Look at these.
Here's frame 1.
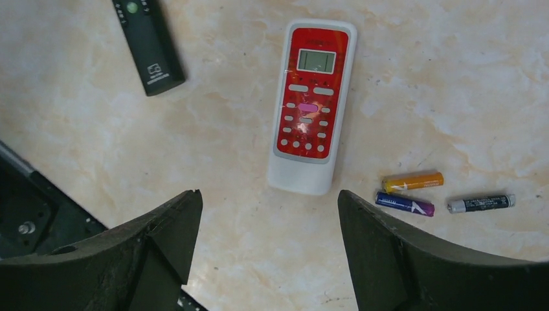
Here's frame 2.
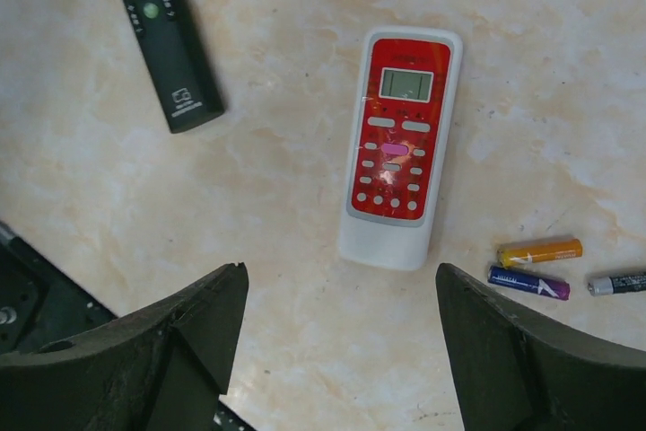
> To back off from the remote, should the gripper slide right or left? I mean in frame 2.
Right.
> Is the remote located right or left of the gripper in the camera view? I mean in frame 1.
Left.
